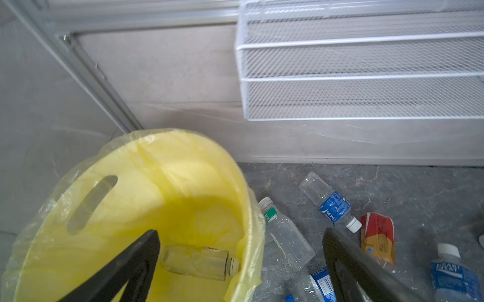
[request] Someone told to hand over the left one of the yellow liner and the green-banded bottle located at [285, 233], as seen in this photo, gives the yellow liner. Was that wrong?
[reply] no
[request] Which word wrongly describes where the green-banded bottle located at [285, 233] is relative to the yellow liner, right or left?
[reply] left
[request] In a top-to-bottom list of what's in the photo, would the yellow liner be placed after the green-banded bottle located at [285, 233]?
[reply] no
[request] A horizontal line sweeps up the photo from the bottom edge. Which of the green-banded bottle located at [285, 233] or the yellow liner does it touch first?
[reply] the green-banded bottle
